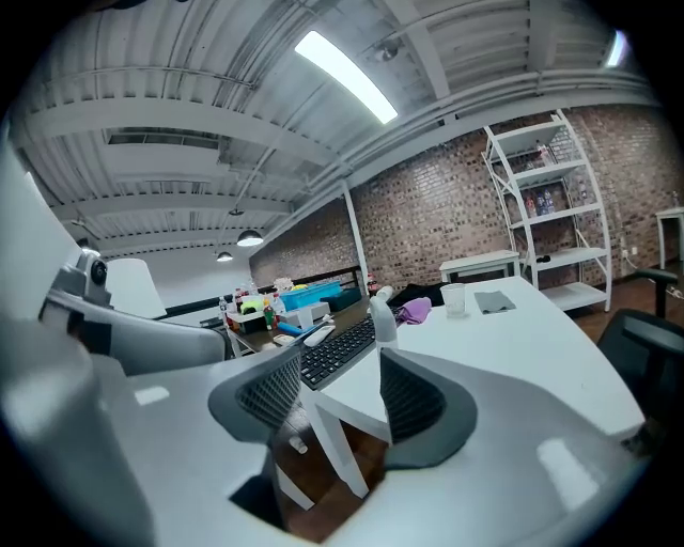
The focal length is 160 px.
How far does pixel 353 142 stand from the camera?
2.24 m

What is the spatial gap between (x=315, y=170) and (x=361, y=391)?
331.4cm

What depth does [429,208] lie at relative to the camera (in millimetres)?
1989

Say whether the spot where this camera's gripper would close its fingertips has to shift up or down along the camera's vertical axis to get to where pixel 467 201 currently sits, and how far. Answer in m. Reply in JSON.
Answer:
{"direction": "up", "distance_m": 0.937}

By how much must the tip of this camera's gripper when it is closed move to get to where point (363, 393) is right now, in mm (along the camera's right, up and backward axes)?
(47, -157, -127)

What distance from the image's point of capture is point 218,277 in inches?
169.53

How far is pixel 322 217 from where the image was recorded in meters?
3.26

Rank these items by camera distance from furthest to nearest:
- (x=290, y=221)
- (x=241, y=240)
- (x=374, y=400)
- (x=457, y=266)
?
1. (x=290, y=221)
2. (x=241, y=240)
3. (x=457, y=266)
4. (x=374, y=400)

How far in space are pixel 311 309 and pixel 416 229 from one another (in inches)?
78.49

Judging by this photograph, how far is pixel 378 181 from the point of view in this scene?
237.7 cm

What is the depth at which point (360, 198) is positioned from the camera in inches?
103.58

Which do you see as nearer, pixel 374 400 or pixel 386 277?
pixel 374 400

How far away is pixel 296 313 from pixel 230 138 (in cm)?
241.1

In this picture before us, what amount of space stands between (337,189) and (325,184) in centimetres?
24.9

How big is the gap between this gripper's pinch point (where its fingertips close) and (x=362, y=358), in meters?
0.29

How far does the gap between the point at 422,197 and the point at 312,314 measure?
2188 mm

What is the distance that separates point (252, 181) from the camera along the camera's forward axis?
7.763ft

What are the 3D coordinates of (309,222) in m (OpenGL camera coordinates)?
(-0.700, 1.067, -3.518)

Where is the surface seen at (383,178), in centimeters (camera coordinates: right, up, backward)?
(67.8, 145.3, -233.0)

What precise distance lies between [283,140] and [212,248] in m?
4.30

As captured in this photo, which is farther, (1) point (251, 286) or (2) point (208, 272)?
(2) point (208, 272)

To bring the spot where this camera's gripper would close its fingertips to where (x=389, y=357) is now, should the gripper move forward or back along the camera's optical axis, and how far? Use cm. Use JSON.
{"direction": "back", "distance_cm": 2.6}

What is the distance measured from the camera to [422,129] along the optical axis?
1729mm

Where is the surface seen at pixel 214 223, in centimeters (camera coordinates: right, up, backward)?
(-341.6, 125.4, -363.6)

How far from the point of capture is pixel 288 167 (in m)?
2.46

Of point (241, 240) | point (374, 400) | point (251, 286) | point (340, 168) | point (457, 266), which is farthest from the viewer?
point (241, 240)
